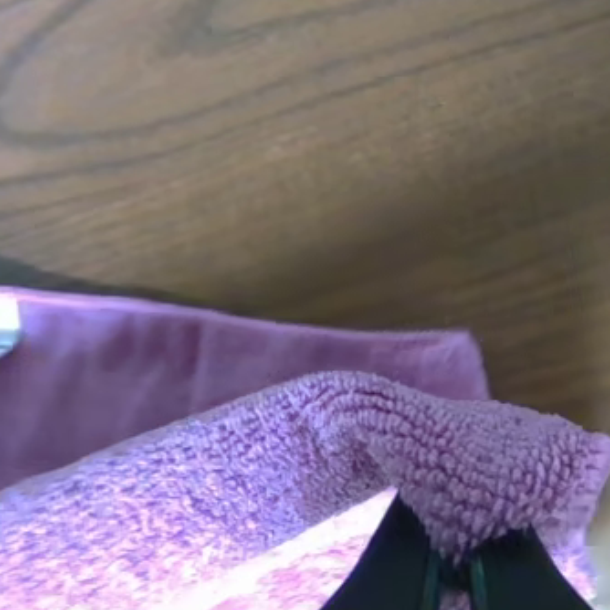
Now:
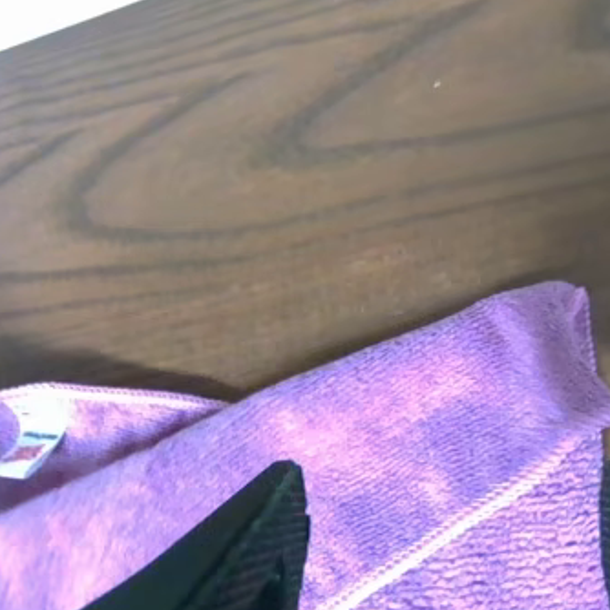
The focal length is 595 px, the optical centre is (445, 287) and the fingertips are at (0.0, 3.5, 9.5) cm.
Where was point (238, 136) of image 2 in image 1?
[144, 22]
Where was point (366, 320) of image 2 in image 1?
[282, 211]
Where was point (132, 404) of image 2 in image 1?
[84, 308]
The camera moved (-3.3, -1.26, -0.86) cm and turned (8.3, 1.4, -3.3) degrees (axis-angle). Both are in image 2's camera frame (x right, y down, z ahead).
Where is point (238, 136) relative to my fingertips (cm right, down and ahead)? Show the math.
In image 1: (144, 22)
Lens distortion: small
Without the rotation = (144, 22) rotated by (-8.3, -1.4, 3.3) degrees = (155, 101)
Disparity in x = 155 - 238 = -83 px
Pixels from centre = 155 - 445 = -290 px
Depth = (focal length * move right - pixels from centre * move ahead) / disparity = (595 * (-3.3) - (-290) * (-0.86)) / (-83) = (-1963.5 - 249.4) / (-83) = -2212.9 / (-83) = 26.7 cm
Right of the camera = (x - centre x) * depth / focal length = (238 - 445) * 26.7 / 595 = -9.3 cm
Down from the camera = (y - centre y) * depth / focal length = (136 - 287) * 26.7 / 595 = -6.8 cm
From the fingertips = (right, down, depth) - fingertips = (-9.3, -6.8, 26.7) - (0.0, 3.5, 9.5) = (-9.3, -10.3, 17.2) cm
Is that point where the fingertips would close? no
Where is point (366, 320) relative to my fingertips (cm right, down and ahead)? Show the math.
In image 1: (282, 211)
Lens distortion: small
Without the rotation = (282, 211) rotated by (-8.3, -1.4, 3.3) degrees = (270, 288)
Disparity in x = 270 - 366 = -96 px
Pixels from centre = 270 - 445 = -175 px
Depth = (focal length * move right - pixels from centre * move ahead) / disparity = (595 * (-3.3) - (-175) * (-0.86)) / (-96) = (-1963.5 - 150.5) / (-96) = -2114 / (-96) = 22.0 cm
Right of the camera = (x - centre x) * depth / focal length = (366 - 445) * 22.0 / 595 = -2.9 cm
Down from the camera = (y - centre y) * depth / focal length = (320 - 287) * 22.0 / 595 = 1.2 cm
From the fingertips = (right, down, depth) - fingertips = (-2.9, 1.2, 22.0) - (0.0, 3.5, 9.5) = (-2.9, -2.3, 12.5) cm
Is that point where the fingertips would close? no
